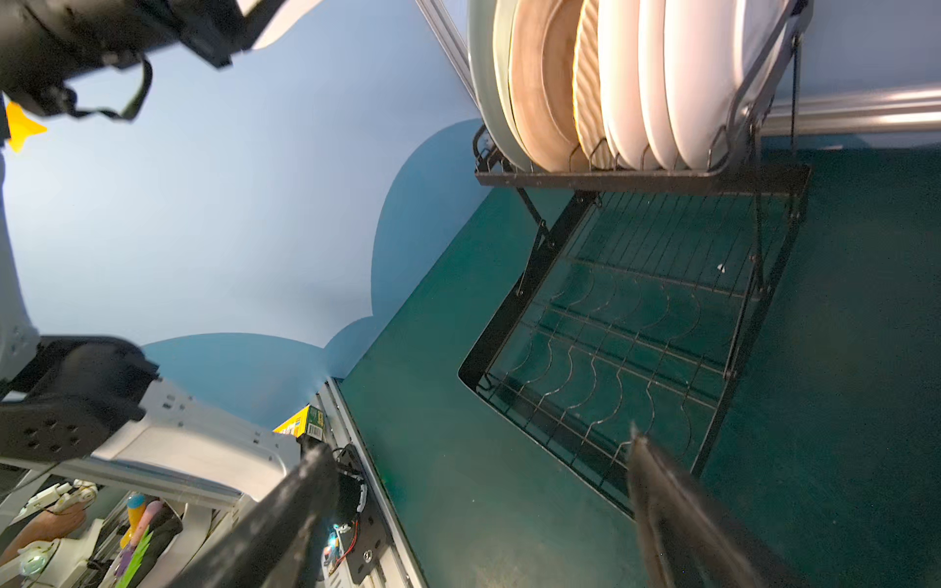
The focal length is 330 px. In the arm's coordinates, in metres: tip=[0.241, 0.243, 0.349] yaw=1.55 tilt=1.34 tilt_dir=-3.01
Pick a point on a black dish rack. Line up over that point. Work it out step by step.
Black dish rack: at (615, 341)
Where the gripper would land: (674, 585)
Error right in the picture: about 0.026 m, ignoring height (the point only appears left of the landing spot because of the viewpoint)
Error up in the picture: about 0.228 m
Picture right, in the arm's axes = (cos(yaw), sin(yaw)) = (cos(1.55), sin(1.55)) = (0.021, 1.000)
Picture up, in the arm's axes = (-sin(yaw), cos(yaw)) = (-1.000, 0.021)
Move = error right * picture right + error up * picture up = 0.026 * (0.021, 1.000) + 0.228 * (-1.000, 0.021) = (-0.227, 0.031) m
Goal = tip + move = (0.241, 0.243) + (-0.227, 0.031) = (0.014, 0.274) m
Distance to move = sqrt((-0.227)^2 + 0.031^2) = 0.229 m
Lined up before moving (within 0.02 m)? 0.229 >= 0.02, so no
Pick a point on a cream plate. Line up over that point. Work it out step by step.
Cream plate: at (540, 135)
Where the gripper would land: (674, 585)
Error right in the picture: about 0.046 m, ignoring height (the point only appears left of the landing spot because of the viewpoint)
Error up in the picture: about 0.247 m
Picture right, in the arm's axes = (cos(yaw), sin(yaw)) = (cos(1.55), sin(1.55)) = (0.021, 1.000)
Picture up, in the arm's axes = (-sin(yaw), cos(yaw)) = (-1.000, 0.021)
Move = error right * picture right + error up * picture up = 0.046 * (0.021, 1.000) + 0.247 * (-1.000, 0.021) = (-0.246, 0.051) m
Goal = tip + move = (0.241, 0.243) + (-0.246, 0.051) = (-0.005, 0.294) m
Distance to move = sqrt((-0.246)^2 + 0.051^2) = 0.251 m
Lined up before moving (within 0.02 m)? 0.251 >= 0.02, so no
